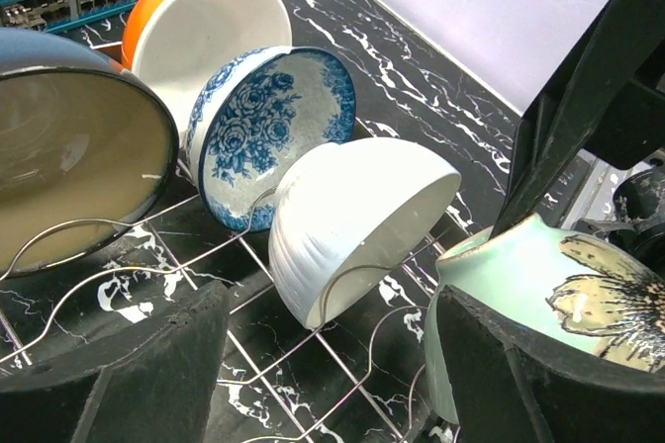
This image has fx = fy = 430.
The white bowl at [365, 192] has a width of 0.101 m.
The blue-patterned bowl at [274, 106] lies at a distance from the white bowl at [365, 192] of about 0.131 m.
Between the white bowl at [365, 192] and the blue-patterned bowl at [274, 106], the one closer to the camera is the white bowl.
